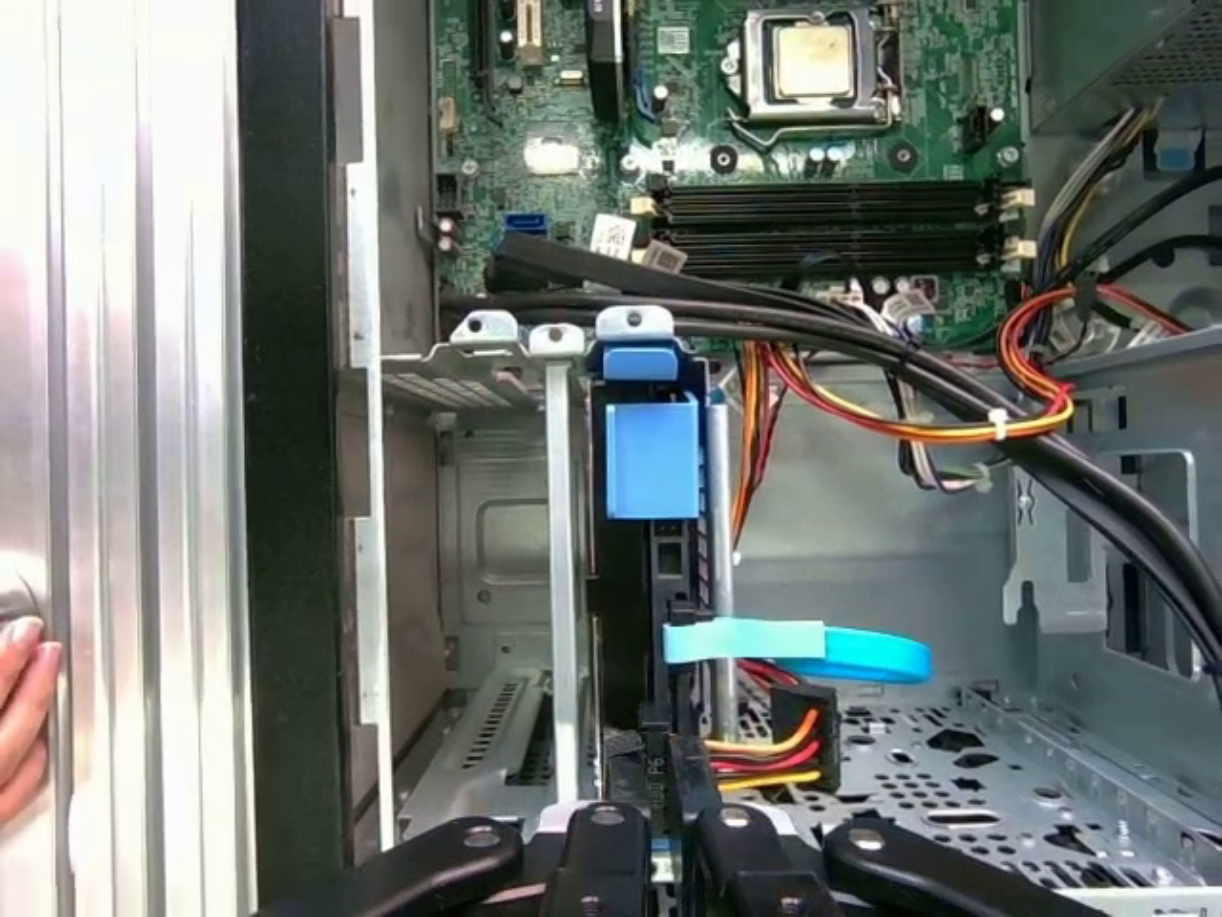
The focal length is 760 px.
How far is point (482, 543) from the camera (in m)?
0.324
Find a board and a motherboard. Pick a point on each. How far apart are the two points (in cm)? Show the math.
Board: pixel (957, 42), depth ≈ 31.4 cm
Motherboard: pixel (774, 142), depth ≈ 31.3 cm
Gap across the image ≈ 8.9 cm
Depth gap = 31.4 − 31.3 = 0.1 cm
Total distance = √(gap across the image² + depth gap²) = √(8.9² + 0.1²) = 8.9 cm
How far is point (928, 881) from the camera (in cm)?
9.0
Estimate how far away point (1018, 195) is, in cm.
29.4
